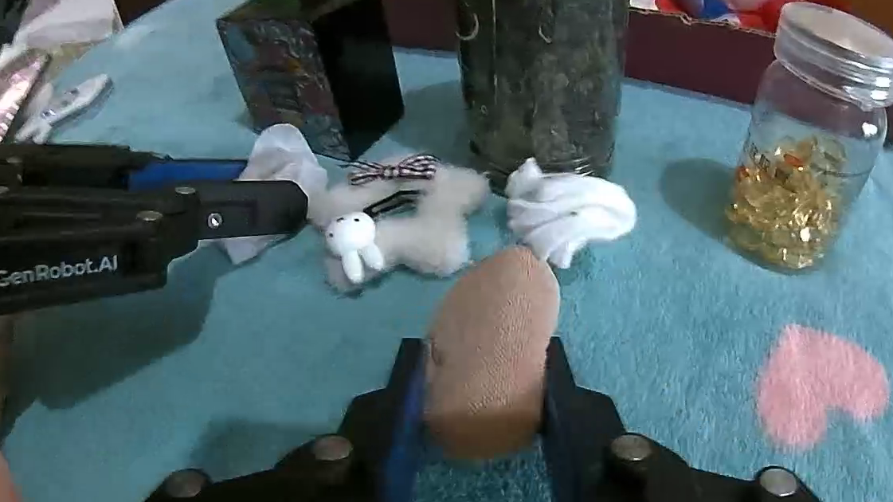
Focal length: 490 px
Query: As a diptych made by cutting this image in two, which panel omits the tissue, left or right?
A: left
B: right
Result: B: right
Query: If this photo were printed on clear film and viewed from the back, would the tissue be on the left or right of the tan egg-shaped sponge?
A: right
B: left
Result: A: right
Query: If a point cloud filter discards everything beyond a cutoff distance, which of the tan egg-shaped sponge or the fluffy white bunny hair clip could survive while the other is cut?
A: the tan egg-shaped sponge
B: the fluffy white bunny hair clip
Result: A: the tan egg-shaped sponge
